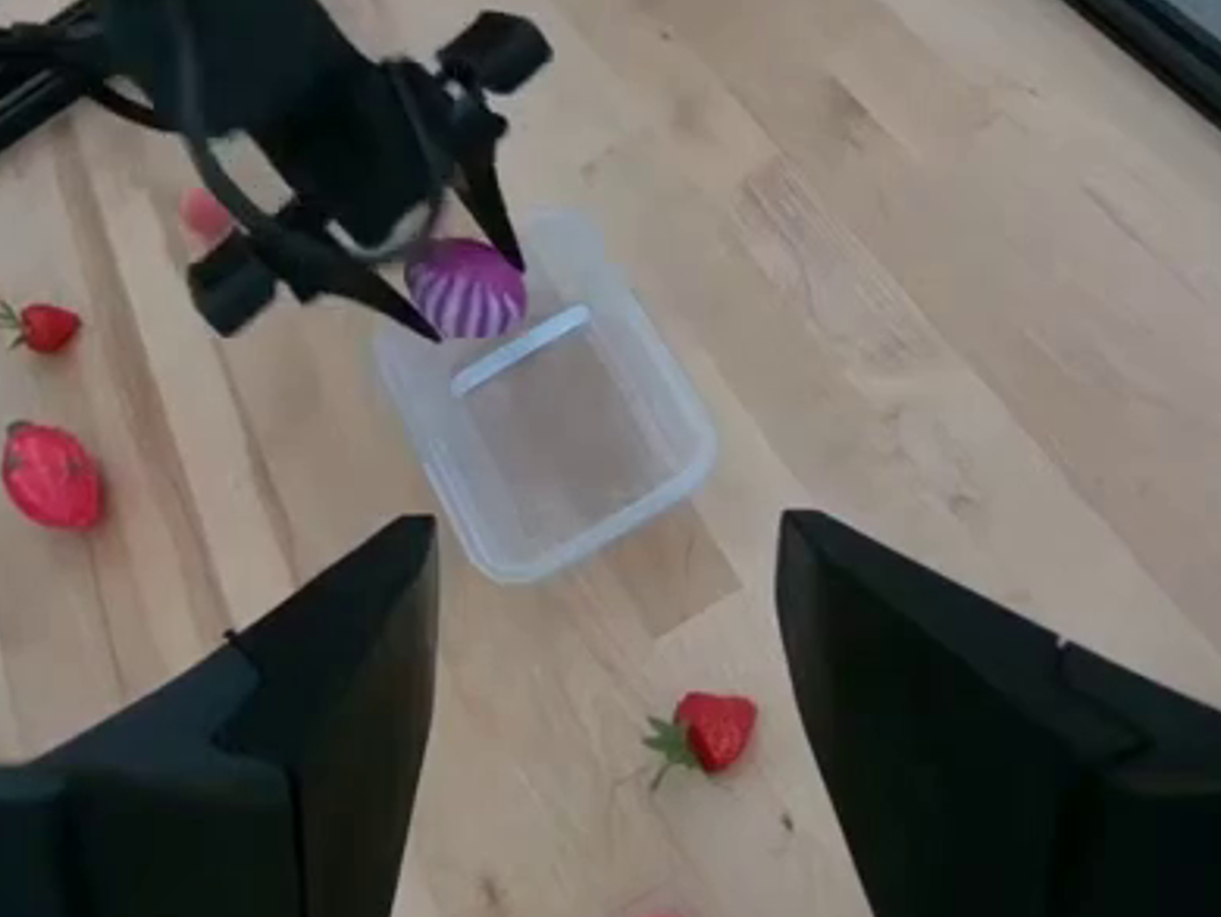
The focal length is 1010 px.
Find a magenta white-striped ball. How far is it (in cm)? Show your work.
Position in the image: (464, 286)
Edge pixels: (432, 323), (499, 256)
Size in pixels = sqrt((499 - 432)**2 + (323 - 256)**2) = 95 px
Real size ~ 4.2 cm
Depth = focal length * real size / size in pixels = 1010 * 4.2 / 95 = 44.7 cm
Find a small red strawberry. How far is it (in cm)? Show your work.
Position in the image: (702, 737)
Edge pixels: (649, 745), (753, 722)
Size in pixels = sqrt((753 - 649)**2 + (745 - 722)**2) = 107 px
Real size ~ 4.7 cm
Depth = focal length * real size / size in pixels = 1010 * 4.7 / 107 = 44.4 cm
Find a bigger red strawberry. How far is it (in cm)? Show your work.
Position in the image: (48, 464)
Edge pixels: (51, 427), (51, 524)
Size in pixels = 524 - 427 = 97 px
Real size ~ 5.5 cm
Depth = focal length * real size / size in pixels = 1010 * 5.5 / 97 = 57.3 cm
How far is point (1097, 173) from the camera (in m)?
0.47
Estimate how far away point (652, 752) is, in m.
0.44
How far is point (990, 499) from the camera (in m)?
0.43
